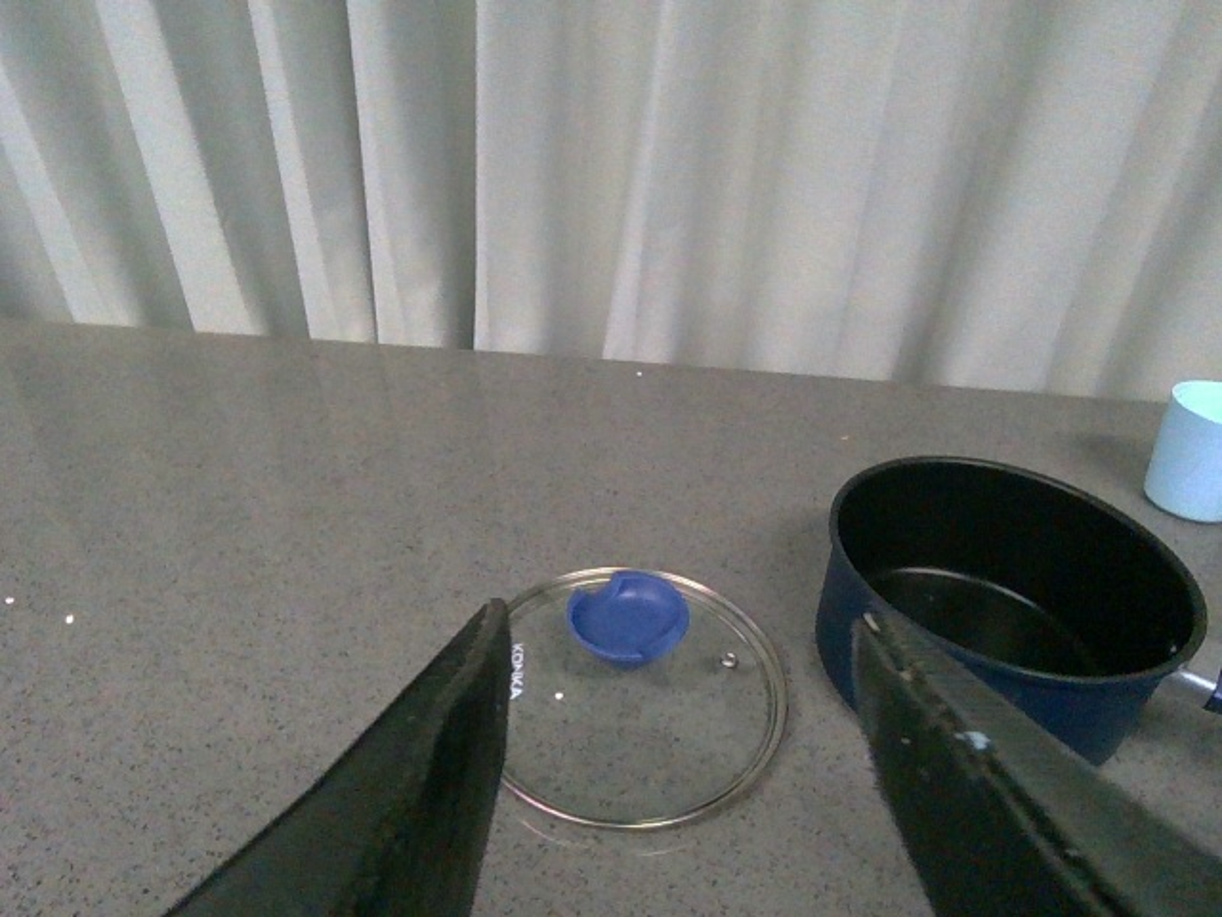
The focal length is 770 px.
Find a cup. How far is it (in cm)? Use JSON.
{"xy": [1186, 463], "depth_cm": 52.8}
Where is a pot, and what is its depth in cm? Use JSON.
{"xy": [1033, 581], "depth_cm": 44.8}
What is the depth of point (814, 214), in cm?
65.3
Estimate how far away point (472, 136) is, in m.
0.663
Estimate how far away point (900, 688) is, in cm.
8.5
